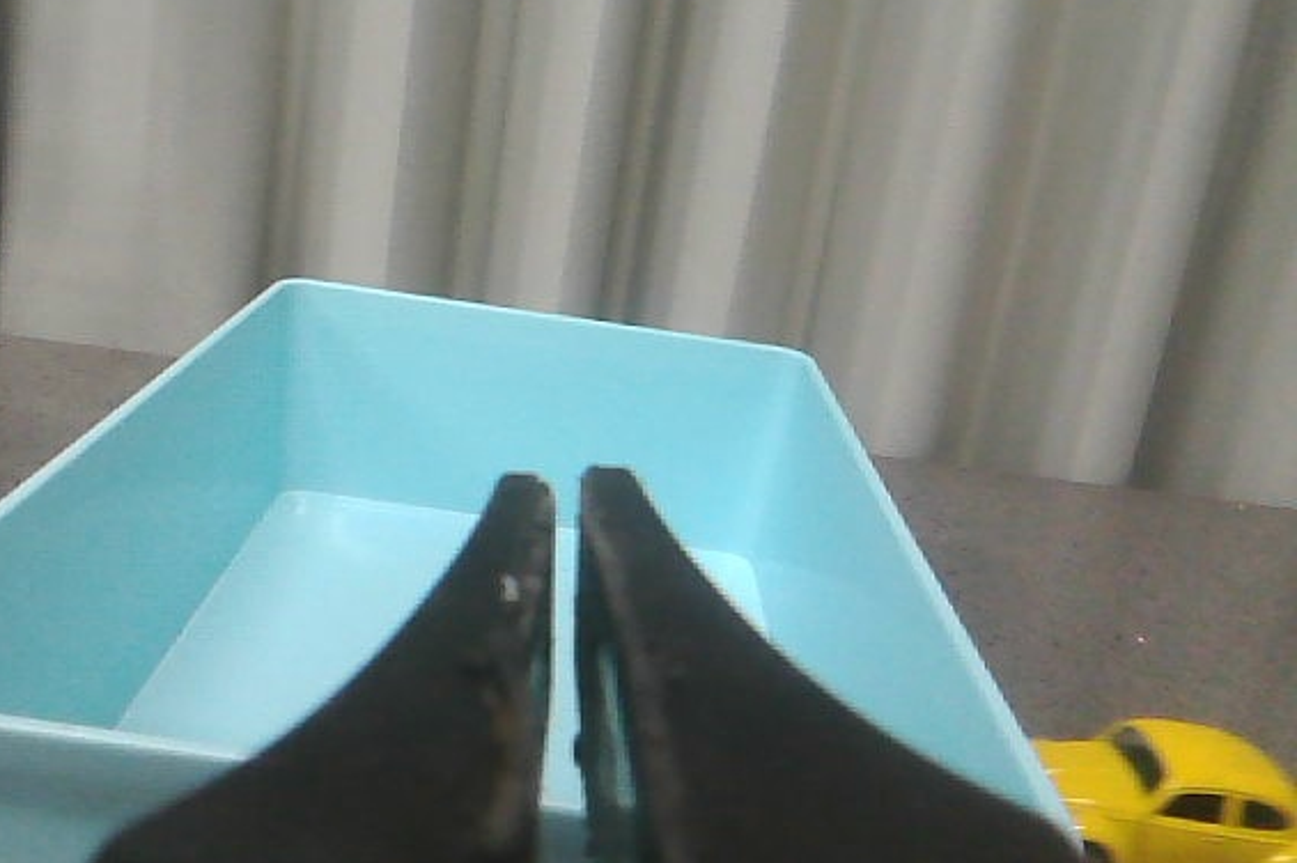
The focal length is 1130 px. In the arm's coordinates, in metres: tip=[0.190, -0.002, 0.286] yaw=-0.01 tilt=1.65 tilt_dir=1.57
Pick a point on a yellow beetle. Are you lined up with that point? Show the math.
Yellow beetle: at (1171, 799)
Where the gripper would land, going straight down: below the picture
Offset right in the picture ≈ 0.212 m
Offset up in the picture ≈ 0.173 m
Picture right, in the arm's axes = (cos(yaw), sin(yaw)) = (cos(-0.01), sin(-0.01)) = (1.000, -0.010)
Picture up, in the arm's axes = (-sin(yaw), cos(yaw)) = (0.010, 1.000)
Move = offset right × picture right + offset up × picture up = 0.212 × (1.000, -0.010) + 0.173 × (0.010, 1.000) = (0.214, 0.171) m
New position = tip + move = (0.190, -0.002) + (0.214, 0.171) = (0.404, 0.169) m
Length of the move = √(0.214² + 0.171²) = 0.274 m
Lined up (within 0.02 m)? 0.274 ≥ 0.02, so no
